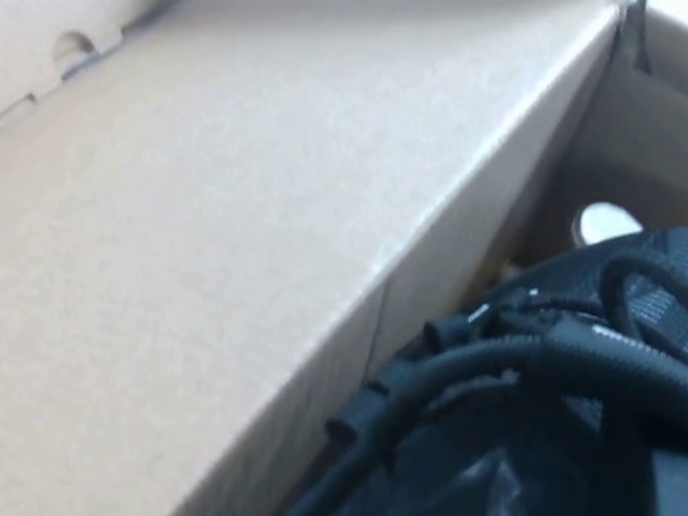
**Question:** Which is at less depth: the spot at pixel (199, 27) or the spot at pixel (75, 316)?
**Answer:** the spot at pixel (75, 316)

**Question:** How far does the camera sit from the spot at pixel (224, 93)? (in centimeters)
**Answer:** 28.0 centimetres

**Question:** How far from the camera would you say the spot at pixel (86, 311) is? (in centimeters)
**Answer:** 20.7 centimetres

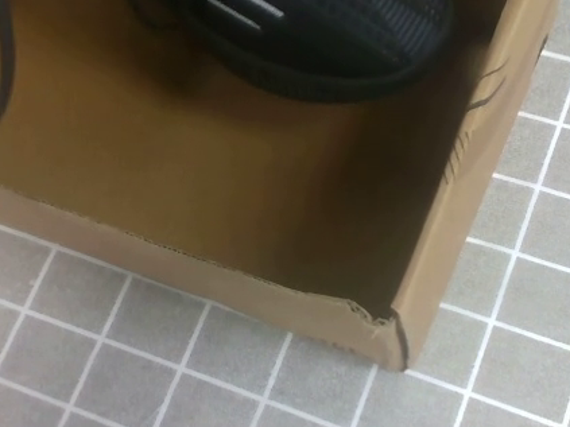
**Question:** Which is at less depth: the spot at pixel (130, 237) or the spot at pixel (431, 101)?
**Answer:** the spot at pixel (130, 237)

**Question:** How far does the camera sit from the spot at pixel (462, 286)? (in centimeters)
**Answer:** 42.0 centimetres

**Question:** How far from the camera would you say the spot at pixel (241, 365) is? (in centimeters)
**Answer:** 42.4 centimetres

